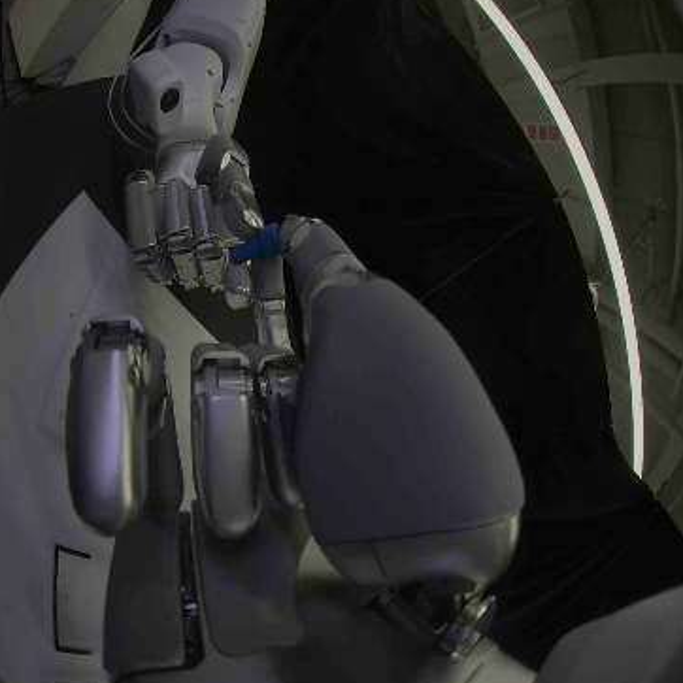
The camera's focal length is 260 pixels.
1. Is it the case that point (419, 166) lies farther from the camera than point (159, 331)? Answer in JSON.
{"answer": true}
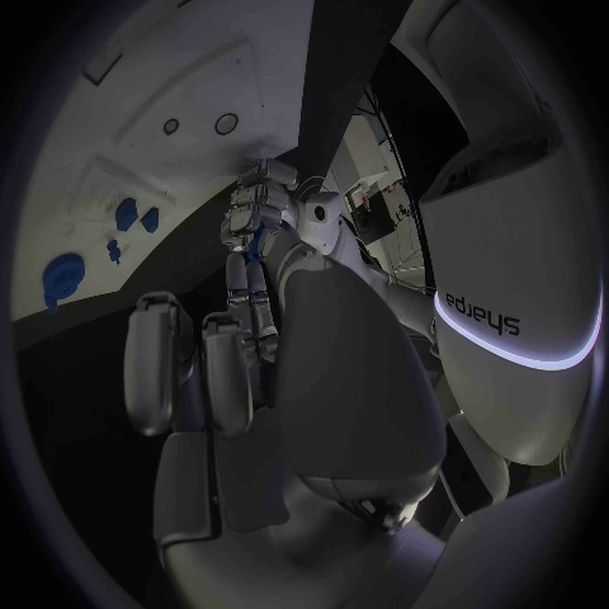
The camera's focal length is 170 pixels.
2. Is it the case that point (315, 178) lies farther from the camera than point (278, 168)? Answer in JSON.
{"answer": true}
